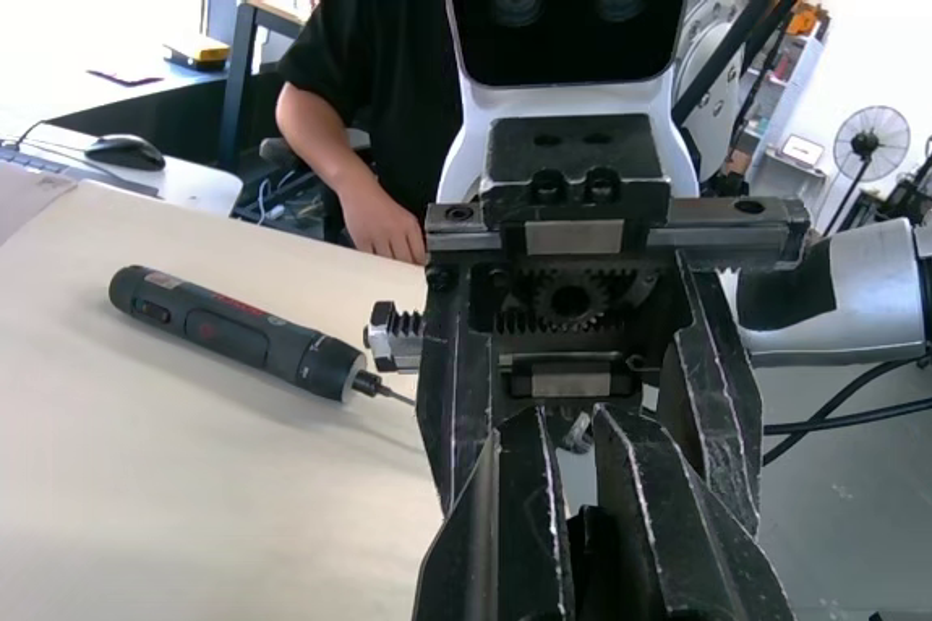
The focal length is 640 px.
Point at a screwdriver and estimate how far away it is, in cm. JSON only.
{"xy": [224, 325], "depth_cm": 40.1}
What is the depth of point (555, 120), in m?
0.135
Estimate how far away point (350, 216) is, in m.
0.844
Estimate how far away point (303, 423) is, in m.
0.392
